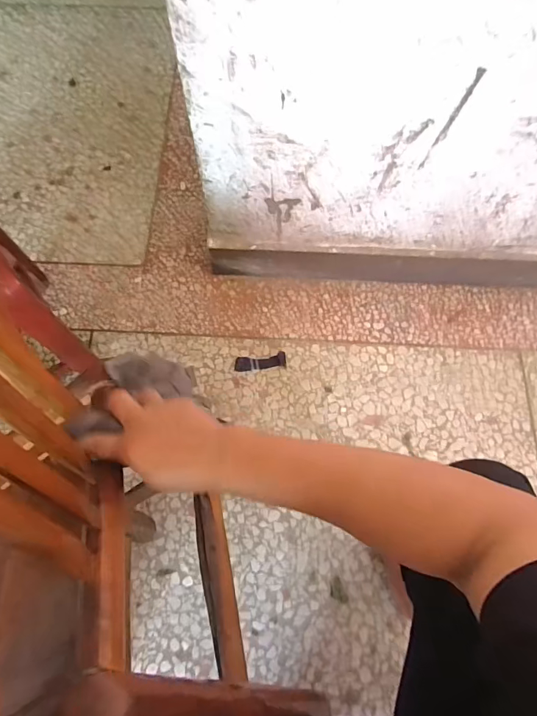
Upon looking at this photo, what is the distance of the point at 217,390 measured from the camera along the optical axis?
34.11 inches

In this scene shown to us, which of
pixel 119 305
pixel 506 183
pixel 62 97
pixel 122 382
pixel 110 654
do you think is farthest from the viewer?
pixel 62 97

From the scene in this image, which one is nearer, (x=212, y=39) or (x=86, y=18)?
(x=212, y=39)

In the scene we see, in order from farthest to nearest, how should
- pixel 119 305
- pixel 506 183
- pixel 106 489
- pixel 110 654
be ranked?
1. pixel 119 305
2. pixel 506 183
3. pixel 106 489
4. pixel 110 654

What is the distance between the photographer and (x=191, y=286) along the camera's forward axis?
3.096ft

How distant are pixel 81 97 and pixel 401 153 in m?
0.931

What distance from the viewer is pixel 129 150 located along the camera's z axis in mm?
1075

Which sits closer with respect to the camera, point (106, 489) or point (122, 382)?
point (106, 489)

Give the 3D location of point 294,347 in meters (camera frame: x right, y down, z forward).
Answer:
(0.054, -0.021, 0.898)

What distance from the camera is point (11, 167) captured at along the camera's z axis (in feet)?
3.468

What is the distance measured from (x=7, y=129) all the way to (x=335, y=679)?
1.411m

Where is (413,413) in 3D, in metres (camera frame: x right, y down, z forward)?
(0.285, 0.109, 0.852)

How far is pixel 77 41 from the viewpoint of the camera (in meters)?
1.207

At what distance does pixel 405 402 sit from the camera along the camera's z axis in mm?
860

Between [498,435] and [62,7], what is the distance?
162.3cm

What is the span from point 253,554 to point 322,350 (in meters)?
0.414

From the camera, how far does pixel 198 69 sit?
0.532 m

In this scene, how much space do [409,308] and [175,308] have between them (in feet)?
1.656

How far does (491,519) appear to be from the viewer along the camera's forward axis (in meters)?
0.287

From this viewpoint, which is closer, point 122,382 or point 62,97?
point 122,382

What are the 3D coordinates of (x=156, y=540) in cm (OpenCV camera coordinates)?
(-19.9, 32.4, 75.5)

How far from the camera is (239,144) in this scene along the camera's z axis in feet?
2.095

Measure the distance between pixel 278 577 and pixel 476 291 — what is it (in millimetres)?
714
